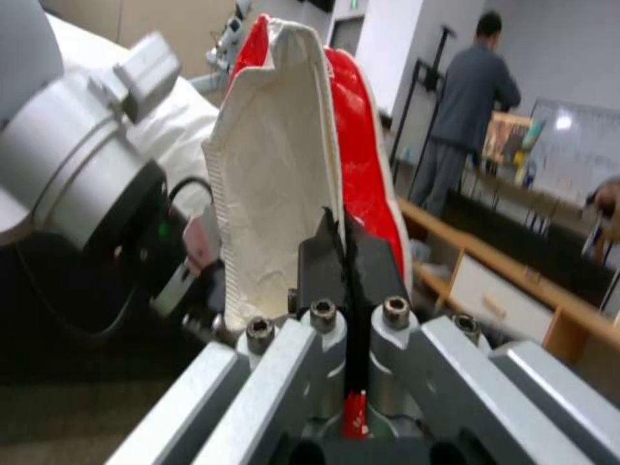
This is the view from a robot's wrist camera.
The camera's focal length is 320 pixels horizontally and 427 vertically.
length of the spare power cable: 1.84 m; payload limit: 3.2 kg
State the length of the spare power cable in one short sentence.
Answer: The spare power cable is 1.84 m long.
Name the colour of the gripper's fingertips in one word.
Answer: Black
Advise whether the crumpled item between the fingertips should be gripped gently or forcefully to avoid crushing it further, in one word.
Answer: Gently
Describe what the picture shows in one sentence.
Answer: A metal gripper with black fingertips holds a crumpled red and off-white item in a room with another robot arm on the left and a person standing in the background.
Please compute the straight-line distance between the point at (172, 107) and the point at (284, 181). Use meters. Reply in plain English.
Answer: It's about 0.51 m.
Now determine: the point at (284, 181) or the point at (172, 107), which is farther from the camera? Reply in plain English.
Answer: It would be the point at (172, 107).
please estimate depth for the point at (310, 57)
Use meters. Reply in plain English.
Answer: About 0.13 m.
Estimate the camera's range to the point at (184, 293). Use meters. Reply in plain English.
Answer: 0.25 m or so.
